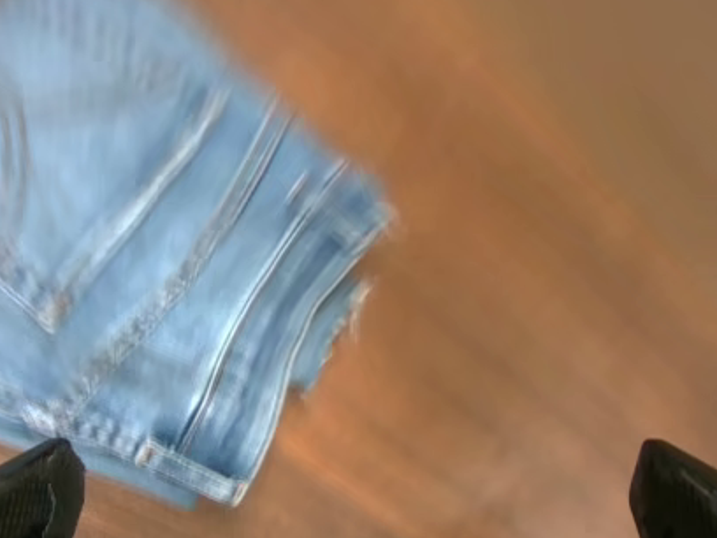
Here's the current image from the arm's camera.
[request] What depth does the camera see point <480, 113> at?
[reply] 49.2 cm
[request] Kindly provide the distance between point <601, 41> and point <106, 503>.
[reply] 46.3 cm
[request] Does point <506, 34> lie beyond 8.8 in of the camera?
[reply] yes
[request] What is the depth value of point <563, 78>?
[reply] 48.2 cm
